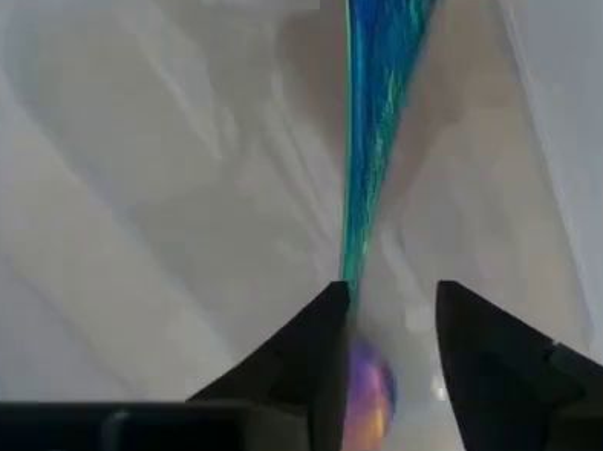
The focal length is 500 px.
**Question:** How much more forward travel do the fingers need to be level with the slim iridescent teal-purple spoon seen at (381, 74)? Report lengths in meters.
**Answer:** 0.017 m.

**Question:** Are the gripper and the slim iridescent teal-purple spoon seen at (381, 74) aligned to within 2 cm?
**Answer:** No.

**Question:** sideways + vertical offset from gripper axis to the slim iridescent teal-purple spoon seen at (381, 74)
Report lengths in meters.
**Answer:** Left: 0.004 m; up: 0.047 m.

